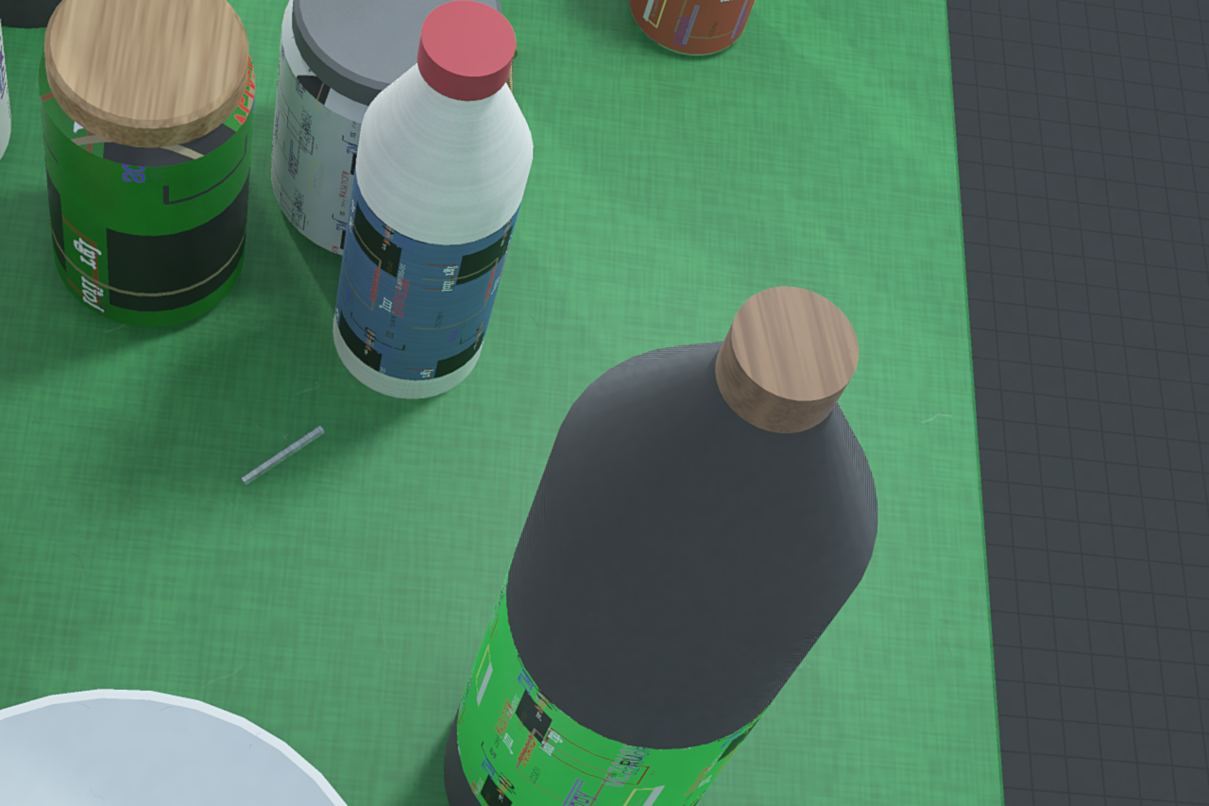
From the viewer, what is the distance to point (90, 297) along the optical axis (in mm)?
775

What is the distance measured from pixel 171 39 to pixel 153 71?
0.015m

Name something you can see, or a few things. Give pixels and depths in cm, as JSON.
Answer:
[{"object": "bottle", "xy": [672, 567], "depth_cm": 50.5}, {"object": "jar", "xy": [147, 154], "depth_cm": 69.1}]

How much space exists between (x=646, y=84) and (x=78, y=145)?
284mm

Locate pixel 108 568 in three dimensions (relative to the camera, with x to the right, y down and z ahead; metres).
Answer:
(-0.179, 0.060, 0.743)

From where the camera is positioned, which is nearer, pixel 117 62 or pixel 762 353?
pixel 762 353

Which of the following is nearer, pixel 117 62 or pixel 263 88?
pixel 117 62

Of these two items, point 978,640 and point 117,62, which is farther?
point 978,640

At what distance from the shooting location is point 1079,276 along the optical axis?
2039 millimetres

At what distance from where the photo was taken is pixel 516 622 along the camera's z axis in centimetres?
58.4

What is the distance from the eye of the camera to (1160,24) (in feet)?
7.282

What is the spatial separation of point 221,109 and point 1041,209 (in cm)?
149.5

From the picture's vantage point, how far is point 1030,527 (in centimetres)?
189.2

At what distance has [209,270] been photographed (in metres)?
0.767

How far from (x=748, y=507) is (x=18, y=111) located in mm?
451

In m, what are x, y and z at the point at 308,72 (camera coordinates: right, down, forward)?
(-0.106, -0.119, 0.741)

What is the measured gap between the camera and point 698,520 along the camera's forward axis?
1.630 feet

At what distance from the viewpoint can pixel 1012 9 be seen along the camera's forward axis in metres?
2.189
